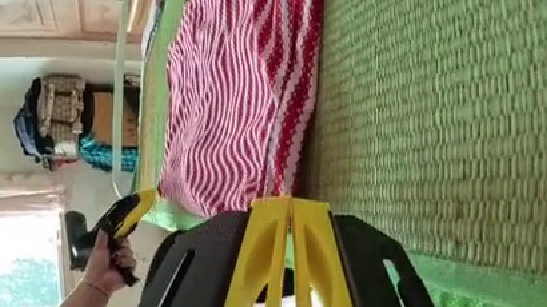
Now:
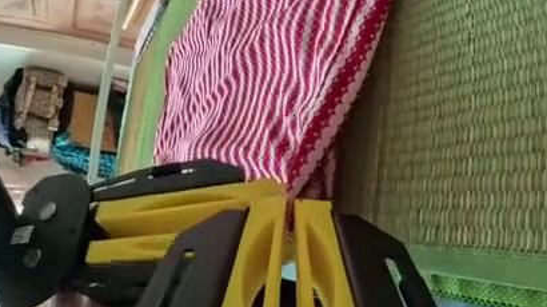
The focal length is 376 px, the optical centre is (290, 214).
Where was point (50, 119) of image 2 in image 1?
[73, 123]
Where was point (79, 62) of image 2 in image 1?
[93, 64]
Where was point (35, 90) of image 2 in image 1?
[55, 97]
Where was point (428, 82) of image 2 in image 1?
[347, 95]
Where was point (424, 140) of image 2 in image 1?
[345, 151]
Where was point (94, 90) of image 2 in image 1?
[110, 89]
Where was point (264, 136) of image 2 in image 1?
[239, 143]
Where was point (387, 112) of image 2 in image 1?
[320, 124]
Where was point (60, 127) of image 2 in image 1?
[84, 129]
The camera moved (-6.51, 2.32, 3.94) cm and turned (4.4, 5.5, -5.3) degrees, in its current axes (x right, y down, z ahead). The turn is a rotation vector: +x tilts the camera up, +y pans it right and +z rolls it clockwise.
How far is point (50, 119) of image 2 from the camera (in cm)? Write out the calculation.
In image 1: (73, 123)
Lens distortion: too large to triangulate
Depth by eye ≈ 247.9 cm
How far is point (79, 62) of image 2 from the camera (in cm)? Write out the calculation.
In image 1: (93, 64)
Lens distortion: too large to triangulate
Depth by eye ≈ 242.9 cm
